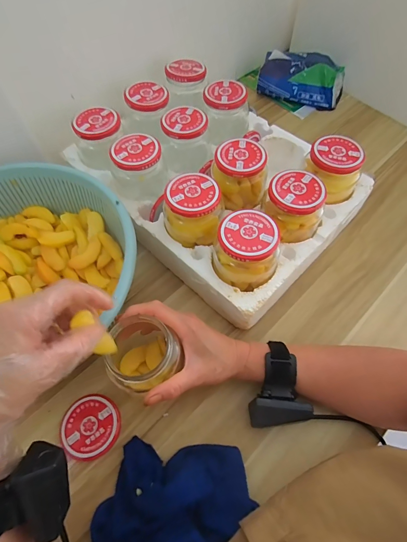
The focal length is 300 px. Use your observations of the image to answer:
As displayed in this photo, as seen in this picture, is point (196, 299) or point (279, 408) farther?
point (196, 299)

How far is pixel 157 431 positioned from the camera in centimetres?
37.3

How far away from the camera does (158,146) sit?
42.9 cm

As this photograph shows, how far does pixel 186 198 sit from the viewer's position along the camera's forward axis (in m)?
0.38

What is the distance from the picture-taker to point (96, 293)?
267mm

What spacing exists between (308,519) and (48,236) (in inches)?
17.38

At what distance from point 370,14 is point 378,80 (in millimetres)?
122

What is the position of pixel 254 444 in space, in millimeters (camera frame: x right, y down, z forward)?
(61, 206, 360)

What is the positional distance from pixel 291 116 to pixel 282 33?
211 millimetres

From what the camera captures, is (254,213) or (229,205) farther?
(229,205)

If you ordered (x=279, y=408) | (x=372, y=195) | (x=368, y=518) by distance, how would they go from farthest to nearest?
(x=372, y=195), (x=279, y=408), (x=368, y=518)

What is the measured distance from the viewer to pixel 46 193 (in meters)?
0.46

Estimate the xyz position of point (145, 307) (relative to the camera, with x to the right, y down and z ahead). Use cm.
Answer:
(-6.3, 4.0, 33.0)

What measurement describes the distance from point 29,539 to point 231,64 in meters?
0.86

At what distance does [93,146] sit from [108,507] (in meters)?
0.48

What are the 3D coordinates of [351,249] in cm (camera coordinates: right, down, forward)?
(24.3, -3.5, 49.9)

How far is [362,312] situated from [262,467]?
250 mm

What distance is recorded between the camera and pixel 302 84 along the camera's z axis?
25.62 inches

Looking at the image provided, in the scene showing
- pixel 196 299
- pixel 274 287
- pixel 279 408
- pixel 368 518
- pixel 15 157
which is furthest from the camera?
pixel 15 157

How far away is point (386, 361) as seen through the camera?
0.34 m

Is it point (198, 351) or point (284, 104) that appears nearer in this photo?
point (198, 351)

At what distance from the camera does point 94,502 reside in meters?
0.34

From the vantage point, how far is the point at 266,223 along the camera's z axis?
14.09 inches
